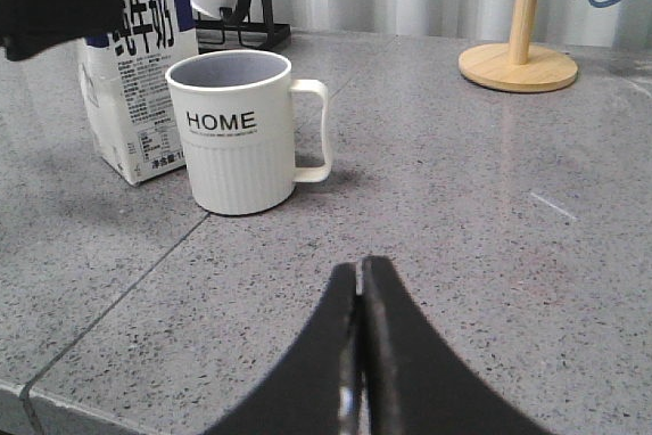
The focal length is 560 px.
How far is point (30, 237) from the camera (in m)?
0.380
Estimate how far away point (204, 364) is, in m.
0.280
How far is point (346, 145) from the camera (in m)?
0.489
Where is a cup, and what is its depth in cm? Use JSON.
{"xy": [231, 96], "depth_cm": 34.5}
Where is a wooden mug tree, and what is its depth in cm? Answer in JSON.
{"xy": [519, 65], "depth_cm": 62.2}
